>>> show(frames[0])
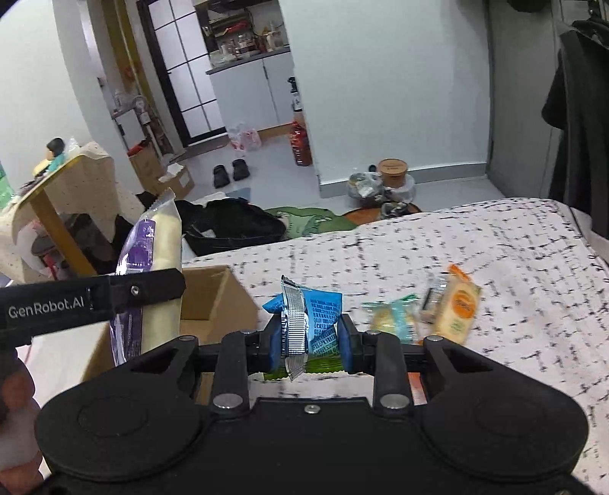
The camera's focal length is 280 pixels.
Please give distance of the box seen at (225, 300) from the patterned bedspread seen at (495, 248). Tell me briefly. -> 33.3 cm or so.
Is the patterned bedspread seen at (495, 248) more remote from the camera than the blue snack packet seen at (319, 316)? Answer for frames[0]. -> yes
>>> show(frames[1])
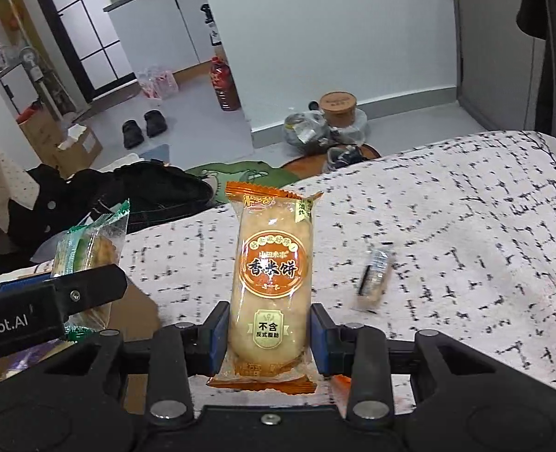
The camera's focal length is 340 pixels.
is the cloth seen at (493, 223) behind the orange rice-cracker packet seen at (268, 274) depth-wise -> yes
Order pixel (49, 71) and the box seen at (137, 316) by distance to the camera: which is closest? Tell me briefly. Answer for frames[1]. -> Closer: the box seen at (137, 316)
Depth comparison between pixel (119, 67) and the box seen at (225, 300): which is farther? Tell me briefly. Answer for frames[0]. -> Pixel (119, 67).
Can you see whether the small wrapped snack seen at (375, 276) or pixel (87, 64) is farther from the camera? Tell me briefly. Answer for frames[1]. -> Probably pixel (87, 64).
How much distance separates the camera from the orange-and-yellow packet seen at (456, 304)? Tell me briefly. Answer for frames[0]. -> Approximately 26.5 cm.
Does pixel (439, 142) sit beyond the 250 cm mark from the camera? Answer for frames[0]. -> no
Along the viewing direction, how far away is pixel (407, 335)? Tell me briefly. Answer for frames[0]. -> Pixel (407, 335) sits about 27.0 cm away.
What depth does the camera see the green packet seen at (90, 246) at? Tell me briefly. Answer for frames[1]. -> 16.5 cm.
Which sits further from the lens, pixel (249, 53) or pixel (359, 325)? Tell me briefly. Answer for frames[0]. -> That's pixel (249, 53).
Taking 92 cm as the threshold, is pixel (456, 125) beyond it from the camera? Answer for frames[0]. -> yes
